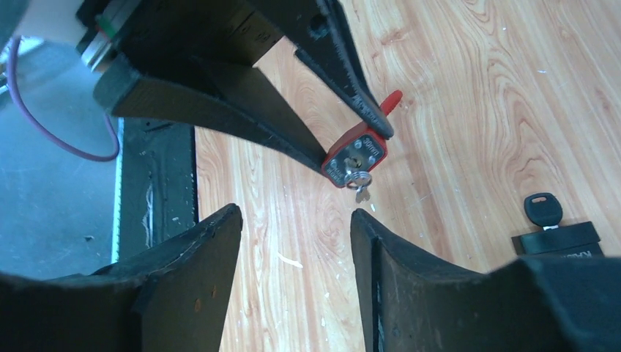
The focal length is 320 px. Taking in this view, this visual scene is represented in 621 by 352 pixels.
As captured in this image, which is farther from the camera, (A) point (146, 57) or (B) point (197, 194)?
(B) point (197, 194)

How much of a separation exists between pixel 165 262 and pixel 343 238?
0.265 m

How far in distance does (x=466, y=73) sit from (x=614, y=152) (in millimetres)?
148

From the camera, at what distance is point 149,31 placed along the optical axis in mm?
97

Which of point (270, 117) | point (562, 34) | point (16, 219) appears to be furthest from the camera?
point (16, 219)

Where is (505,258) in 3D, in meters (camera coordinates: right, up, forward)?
(0.178, -0.076, 0.280)

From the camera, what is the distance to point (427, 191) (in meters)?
0.318

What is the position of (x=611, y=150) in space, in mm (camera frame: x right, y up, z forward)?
(272, 21, 279)

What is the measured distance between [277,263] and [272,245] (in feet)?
0.070

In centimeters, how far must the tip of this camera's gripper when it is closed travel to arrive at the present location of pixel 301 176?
21.7

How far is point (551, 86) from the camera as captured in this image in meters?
0.309

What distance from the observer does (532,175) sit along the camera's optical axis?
0.292 m

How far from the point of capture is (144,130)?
458mm

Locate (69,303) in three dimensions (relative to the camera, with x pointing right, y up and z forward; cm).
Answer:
(-3.6, -2.0, 4.7)

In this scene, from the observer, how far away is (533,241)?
0.254 m

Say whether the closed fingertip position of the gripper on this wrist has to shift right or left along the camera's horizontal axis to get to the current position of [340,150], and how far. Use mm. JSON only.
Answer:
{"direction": "right", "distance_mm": 23}

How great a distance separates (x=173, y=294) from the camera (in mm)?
76

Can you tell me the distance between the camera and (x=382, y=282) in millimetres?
82

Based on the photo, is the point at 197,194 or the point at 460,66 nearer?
the point at 460,66

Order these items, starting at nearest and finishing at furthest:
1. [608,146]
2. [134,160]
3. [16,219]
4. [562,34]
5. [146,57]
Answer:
[146,57] → [608,146] → [562,34] → [134,160] → [16,219]

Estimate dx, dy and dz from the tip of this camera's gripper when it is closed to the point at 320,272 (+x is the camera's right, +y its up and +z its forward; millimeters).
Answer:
(20, -84, 178)

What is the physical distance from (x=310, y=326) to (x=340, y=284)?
0.051 metres

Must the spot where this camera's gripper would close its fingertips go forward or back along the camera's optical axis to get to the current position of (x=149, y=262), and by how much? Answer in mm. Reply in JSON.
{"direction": "back", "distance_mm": 69}

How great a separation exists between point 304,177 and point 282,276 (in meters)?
0.111

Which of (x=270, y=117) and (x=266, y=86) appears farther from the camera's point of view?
(x=266, y=86)

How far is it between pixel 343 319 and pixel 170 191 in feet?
0.887

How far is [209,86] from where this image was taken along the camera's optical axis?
124 mm
